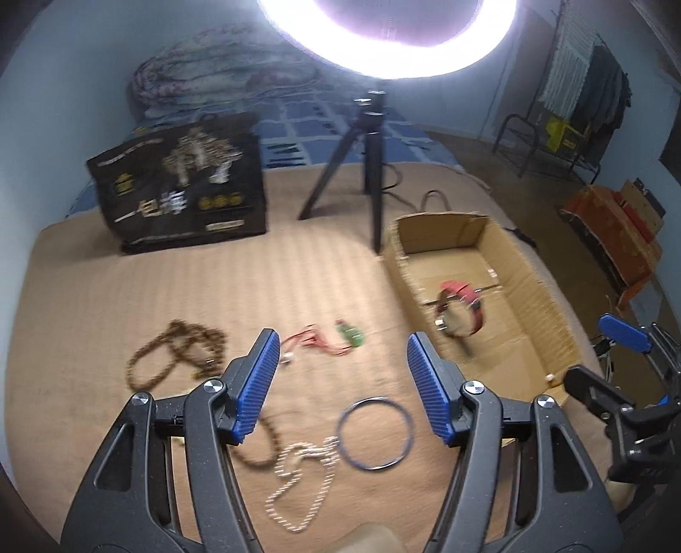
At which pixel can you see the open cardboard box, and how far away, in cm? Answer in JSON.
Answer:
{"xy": [536, 289], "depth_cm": 26.3}

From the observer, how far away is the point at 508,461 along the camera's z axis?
0.175 meters

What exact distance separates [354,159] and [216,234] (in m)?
0.338

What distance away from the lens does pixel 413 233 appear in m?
0.315

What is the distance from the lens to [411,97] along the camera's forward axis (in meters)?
1.415

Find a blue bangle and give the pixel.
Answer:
[375,434]

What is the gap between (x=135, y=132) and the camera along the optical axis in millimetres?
616

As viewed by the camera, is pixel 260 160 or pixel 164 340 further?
pixel 260 160

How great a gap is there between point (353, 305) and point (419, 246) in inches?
4.79

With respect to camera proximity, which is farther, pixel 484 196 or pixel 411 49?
pixel 484 196

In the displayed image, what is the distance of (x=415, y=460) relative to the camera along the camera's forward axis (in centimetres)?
18.5

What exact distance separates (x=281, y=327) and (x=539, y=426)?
0.794 ft

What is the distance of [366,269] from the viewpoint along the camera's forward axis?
0.323m

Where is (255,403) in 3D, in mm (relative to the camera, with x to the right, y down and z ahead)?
(-30, 48, 80)

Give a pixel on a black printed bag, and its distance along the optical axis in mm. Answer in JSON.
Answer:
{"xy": [183, 187], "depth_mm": 270}

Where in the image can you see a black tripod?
(366,158)

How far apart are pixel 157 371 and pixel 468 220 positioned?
419mm

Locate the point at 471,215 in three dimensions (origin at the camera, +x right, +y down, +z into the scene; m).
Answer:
(0.177, -0.072, 0.320)

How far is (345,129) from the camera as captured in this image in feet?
2.095

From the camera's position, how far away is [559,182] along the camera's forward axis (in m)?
1.587

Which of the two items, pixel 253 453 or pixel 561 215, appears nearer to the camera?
pixel 253 453

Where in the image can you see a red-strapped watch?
(462, 309)

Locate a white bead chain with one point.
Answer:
[298,481]
